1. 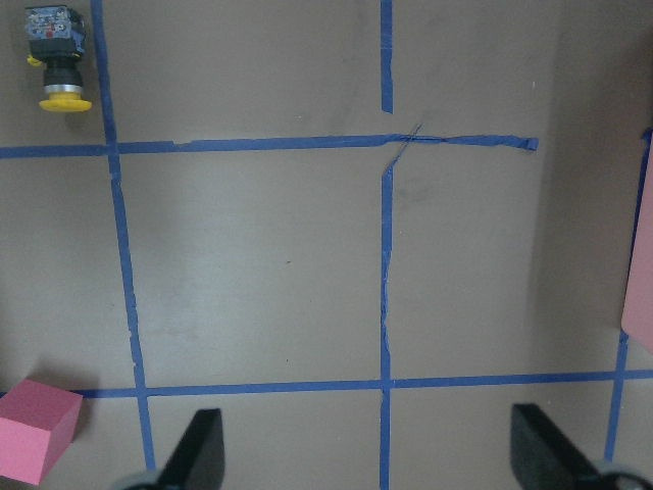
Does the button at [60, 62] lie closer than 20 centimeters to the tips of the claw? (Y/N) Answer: N
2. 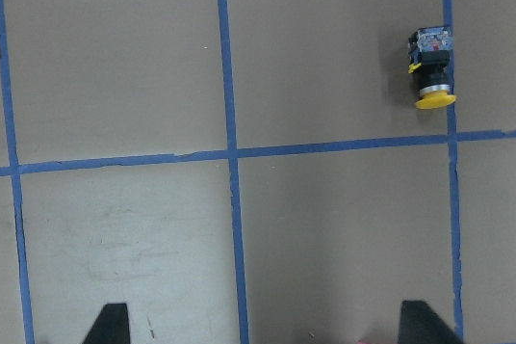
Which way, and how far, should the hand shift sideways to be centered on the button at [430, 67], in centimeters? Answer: right: 18.3 centimeters
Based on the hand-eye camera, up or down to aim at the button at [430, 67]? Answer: up
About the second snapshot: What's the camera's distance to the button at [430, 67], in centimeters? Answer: 45.5 centimeters
